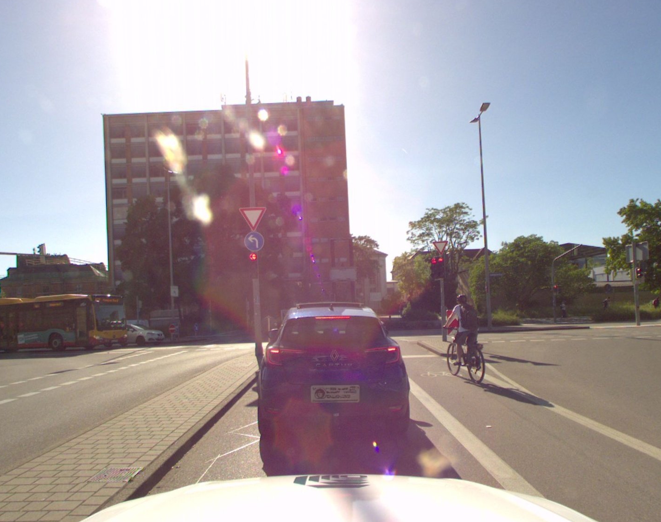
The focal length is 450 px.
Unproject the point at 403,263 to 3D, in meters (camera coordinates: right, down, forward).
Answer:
(12.52, 0.68, 78.88)

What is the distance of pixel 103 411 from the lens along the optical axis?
6.80 metres

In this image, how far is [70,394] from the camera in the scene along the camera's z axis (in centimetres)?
868

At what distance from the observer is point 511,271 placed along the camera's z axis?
42416 millimetres

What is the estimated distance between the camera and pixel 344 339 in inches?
196

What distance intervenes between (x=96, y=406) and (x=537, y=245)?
43.3 meters

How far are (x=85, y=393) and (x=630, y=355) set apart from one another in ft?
44.0

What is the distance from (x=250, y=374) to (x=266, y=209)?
6.11 m

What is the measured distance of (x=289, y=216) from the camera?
5714 centimetres

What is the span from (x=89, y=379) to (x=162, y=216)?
43.3 metres

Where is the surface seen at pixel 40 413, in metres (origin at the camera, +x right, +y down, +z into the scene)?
(-4.64, 2.40, 6.90)

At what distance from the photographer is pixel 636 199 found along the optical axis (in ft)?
153

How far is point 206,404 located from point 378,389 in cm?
301

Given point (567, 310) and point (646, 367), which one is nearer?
point (646, 367)

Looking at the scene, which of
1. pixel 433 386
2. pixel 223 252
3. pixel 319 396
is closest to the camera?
pixel 319 396

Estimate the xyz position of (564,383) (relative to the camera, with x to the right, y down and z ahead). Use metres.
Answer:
(4.42, 2.30, 8.41)

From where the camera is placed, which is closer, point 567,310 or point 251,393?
point 251,393

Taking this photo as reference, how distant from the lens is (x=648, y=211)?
156ft

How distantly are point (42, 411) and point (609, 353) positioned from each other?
1370 cm

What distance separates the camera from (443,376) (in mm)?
9431

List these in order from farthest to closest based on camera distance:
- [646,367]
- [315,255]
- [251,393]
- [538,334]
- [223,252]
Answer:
[315,255] > [223,252] > [538,334] > [646,367] > [251,393]

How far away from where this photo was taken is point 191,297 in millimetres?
51165

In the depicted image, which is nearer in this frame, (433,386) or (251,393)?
(251,393)
